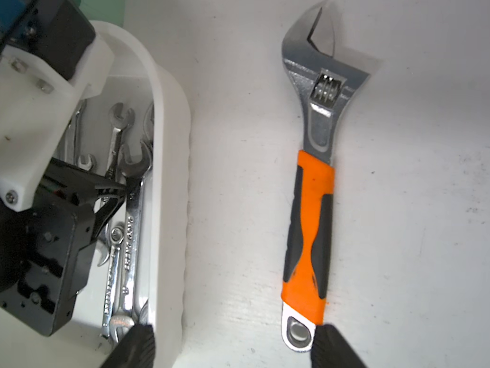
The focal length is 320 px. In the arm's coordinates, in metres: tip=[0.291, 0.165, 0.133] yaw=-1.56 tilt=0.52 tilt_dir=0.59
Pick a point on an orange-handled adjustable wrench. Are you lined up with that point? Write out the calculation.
Orange-handled adjustable wrench: at (310, 192)
Going straight down, the gripper lands at: (280, 234)
Offset right in the image ≈ 0.019 m
Offset up in the image ≈ 0.029 m
Image right, in the arm's axes = (cos(yaw), sin(yaw)) = (cos(-1.56), sin(-1.56)) = (0.011, -1.000)
Image up, in the arm's axes = (-sin(yaw), cos(yaw)) = (1.000, 0.011)
Move = offset right × image right + offset up × image up = 0.019 × (0.011, -1.000) + 0.029 × (1.000, 0.011) = (0.029, -0.019) m
New position = tip + move = (0.291, 0.165) + (0.029, -0.019) = (0.320, 0.146) m
Distance to move = √(0.029² + (-0.019)²) = 0.035 m
Lined up (within 0.02 m)? 0.035 ≥ 0.02, so no
